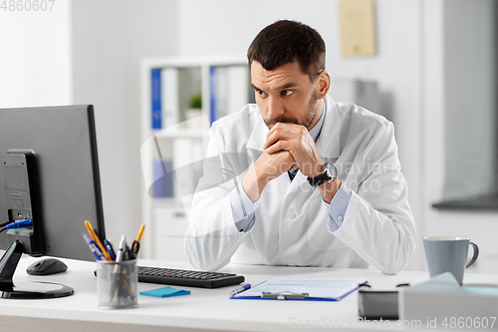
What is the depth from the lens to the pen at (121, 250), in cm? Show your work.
Edges: (124, 235), (117, 262)
Actual span across the line of sight: about 6.2 cm
Span in pixels = sqrt((124 - 117)^2 + (262 - 235)^2) = 28 px
Focal length: about 1200 px
Depth = focal length * actual span / span in pixels = 1200 * 6.2 / 28 = 265.7 cm
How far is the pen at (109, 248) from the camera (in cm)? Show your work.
Edges: (104, 239), (115, 260)
Actual span across the line of sight: about 5.5 cm
Span in pixels = sqrt((115 - 104)^2 + (260 - 239)^2) = 24 px
Depth = focal length * actual span / span in pixels = 1200 * 5.5 / 24 = 275.0 cm
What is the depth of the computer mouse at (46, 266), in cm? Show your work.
Edges: (26, 271), (66, 265)
Actual span across the line of sight: about 10.5 cm
Span in pixels = sqrt((66 - 26)^2 + (271 - 265)^2) = 40 px
Depth = focal length * actual span / span in pixels = 1200 * 10.5 / 40 = 315.0 cm
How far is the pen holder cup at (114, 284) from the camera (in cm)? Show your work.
Edges: (116, 262), (116, 308)
Actual span across the line of sight: about 10.2 cm
Span in pixels = 308 - 262 = 46 px
Depth = focal length * actual span / span in pixels = 1200 * 10.2 / 46 = 266.1 cm
